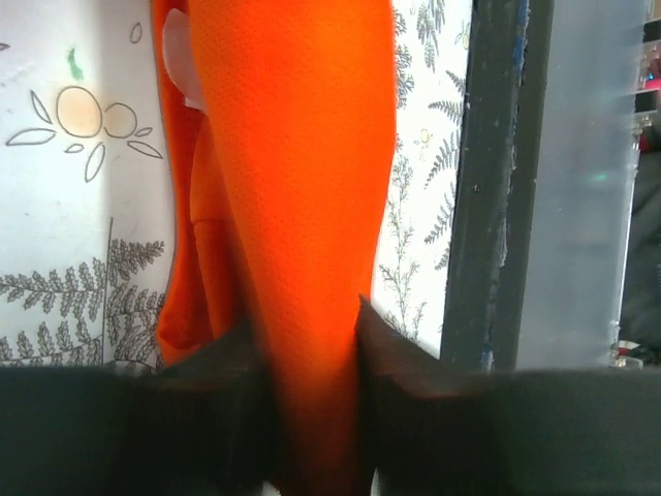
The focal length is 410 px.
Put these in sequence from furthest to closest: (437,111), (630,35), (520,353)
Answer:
(630,35), (520,353), (437,111)

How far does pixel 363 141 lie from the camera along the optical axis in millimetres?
99

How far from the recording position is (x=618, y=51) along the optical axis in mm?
498

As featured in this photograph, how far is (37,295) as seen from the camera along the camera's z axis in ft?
0.33

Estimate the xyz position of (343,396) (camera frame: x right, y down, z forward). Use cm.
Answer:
(0.5, 3.5, 9.7)

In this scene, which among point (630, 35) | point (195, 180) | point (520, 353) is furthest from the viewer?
point (630, 35)

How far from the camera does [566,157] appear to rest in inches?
15.13

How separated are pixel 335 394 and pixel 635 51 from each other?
718mm

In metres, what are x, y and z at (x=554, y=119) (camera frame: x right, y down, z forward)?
(0.204, -0.116, 0.352)

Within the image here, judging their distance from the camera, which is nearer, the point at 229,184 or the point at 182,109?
the point at 229,184

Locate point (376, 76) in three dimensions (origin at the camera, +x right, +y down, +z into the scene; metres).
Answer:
(0.014, -0.044, 0.101)

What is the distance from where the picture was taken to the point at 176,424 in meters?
0.04

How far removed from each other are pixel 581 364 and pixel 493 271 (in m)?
0.31

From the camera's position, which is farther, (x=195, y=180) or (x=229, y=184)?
(x=195, y=180)

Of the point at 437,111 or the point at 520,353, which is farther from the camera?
the point at 520,353

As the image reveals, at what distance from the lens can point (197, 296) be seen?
0.12m

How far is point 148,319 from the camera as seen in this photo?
0.12 metres

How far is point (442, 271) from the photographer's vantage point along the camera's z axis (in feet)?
0.78

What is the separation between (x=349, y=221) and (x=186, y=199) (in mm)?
54

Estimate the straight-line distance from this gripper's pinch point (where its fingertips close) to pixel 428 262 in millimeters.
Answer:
97

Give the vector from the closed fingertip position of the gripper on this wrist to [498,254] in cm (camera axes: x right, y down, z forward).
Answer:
(12.8, -1.6, 14.0)

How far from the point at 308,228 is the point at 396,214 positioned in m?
0.12

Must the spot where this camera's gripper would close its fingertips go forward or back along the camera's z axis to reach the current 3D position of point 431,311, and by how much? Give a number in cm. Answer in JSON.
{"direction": "forward", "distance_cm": 8.1}

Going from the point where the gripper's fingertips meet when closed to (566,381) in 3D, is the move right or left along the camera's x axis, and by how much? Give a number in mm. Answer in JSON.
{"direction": "right", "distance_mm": 21}

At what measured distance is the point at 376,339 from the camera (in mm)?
97

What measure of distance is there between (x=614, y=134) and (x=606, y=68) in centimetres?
9.3

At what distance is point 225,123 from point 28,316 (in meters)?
0.07
